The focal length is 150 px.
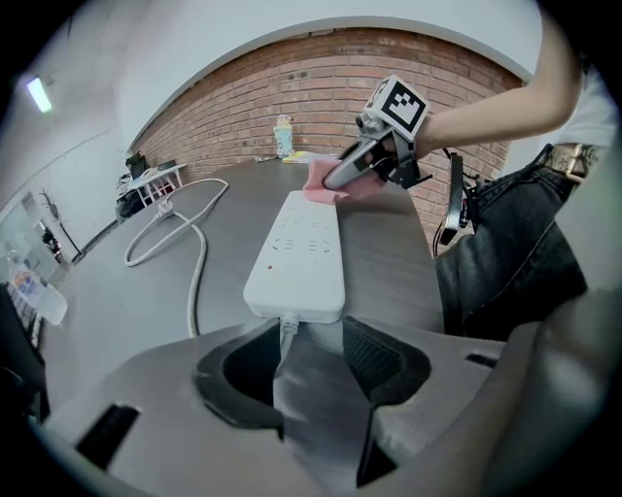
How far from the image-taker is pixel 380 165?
210 millimetres

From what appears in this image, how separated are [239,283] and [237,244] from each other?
2.90 inches

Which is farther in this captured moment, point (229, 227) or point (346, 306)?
point (229, 227)

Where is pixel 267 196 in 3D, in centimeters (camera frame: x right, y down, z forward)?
(-10.4, -11.9, 33.0)

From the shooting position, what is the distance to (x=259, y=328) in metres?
0.085

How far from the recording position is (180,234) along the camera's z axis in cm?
22.3

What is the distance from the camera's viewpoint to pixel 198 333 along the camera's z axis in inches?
4.25

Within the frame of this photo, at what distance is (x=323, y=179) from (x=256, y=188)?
0.769ft

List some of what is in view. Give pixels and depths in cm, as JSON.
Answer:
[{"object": "strip", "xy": [297, 255], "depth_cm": 14.5}]

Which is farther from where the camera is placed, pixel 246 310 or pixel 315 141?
pixel 315 141

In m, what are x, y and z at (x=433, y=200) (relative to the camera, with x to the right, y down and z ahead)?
(0.705, -0.267, 0.682)

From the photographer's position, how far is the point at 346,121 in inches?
23.55

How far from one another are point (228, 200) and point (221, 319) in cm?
29.8

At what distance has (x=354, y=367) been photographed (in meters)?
0.086

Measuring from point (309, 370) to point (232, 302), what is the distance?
0.321 feet

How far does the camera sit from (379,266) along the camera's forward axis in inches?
6.79

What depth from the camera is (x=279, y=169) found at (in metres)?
0.535

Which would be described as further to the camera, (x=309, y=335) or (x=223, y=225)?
(x=223, y=225)
